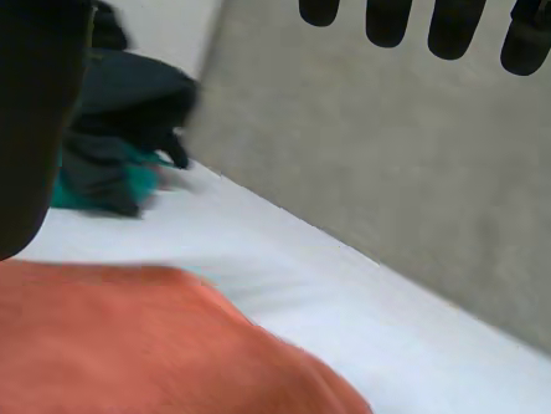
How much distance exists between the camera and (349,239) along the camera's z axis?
0.753m

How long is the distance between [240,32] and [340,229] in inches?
16.12

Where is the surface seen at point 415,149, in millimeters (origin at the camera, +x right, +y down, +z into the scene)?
(199, -81, 691)

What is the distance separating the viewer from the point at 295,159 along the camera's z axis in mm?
819

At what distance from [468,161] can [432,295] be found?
188mm

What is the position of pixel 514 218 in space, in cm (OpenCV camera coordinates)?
(30.4, 1.4, 60.8)

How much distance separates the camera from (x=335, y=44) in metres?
0.774

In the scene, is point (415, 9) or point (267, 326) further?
point (415, 9)

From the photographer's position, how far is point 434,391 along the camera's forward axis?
393 mm

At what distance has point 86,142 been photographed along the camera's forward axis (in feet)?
1.625

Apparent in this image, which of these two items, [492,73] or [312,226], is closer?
[492,73]

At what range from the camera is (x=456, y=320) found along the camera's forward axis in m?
0.591

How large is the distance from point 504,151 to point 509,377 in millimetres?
288

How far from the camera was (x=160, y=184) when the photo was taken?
69.8 cm

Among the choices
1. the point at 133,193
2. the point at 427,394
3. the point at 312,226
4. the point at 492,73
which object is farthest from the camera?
the point at 312,226

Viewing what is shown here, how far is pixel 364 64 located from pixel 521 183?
29.1 cm

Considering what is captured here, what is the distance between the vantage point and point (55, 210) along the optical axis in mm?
486
